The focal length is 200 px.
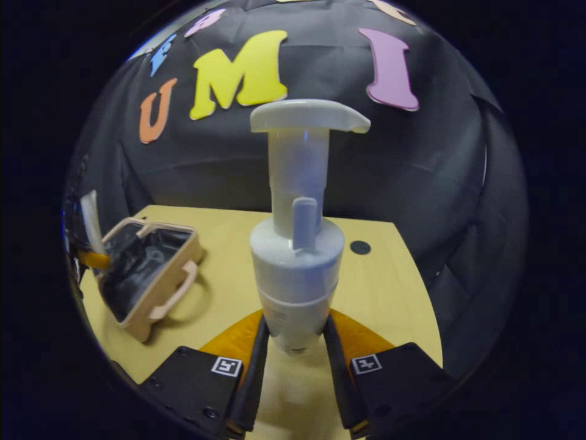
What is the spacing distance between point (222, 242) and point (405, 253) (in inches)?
18.92

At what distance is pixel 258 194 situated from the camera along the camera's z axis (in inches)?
28.00

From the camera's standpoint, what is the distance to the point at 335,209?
0.683 meters

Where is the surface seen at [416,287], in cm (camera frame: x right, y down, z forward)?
(26.8, 15.6, 34.8)

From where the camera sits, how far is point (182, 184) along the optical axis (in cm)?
74.4

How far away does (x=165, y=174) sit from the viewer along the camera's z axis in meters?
0.728

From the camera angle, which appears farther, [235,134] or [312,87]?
[235,134]

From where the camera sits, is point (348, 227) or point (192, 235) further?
point (348, 227)

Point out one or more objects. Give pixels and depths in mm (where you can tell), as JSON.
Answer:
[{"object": "white pump bottle", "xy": [298, 256]}, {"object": "tube", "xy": [89, 220]}, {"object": "table", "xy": [386, 293], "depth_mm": 340}, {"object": "suitcase", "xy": [148, 275]}]

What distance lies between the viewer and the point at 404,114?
1.524 feet

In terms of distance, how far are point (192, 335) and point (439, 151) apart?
0.865 metres

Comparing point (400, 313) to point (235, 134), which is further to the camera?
point (235, 134)

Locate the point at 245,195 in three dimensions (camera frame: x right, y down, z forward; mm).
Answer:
(-173, -104, 724)

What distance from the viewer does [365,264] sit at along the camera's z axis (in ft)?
1.393

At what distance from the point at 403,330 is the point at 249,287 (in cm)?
30.3

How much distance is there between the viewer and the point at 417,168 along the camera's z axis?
0.554 metres

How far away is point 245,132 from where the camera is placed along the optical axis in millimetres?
591

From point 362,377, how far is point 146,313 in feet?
1.135
